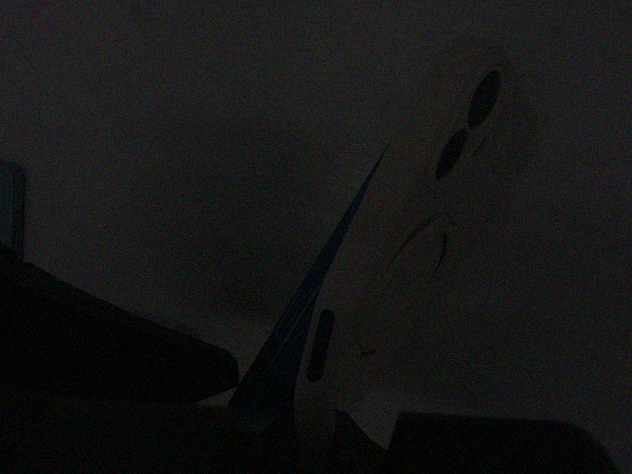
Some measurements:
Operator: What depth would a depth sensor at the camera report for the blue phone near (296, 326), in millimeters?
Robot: 120 mm
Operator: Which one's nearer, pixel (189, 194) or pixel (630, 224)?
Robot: pixel (630, 224)
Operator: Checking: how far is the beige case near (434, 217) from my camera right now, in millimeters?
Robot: 117 mm
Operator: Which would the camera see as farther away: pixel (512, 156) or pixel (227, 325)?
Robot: pixel (227, 325)
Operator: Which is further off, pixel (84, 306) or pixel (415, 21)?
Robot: pixel (415, 21)
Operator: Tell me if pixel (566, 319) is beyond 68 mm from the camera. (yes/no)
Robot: yes
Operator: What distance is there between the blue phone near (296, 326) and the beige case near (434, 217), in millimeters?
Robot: 53 mm
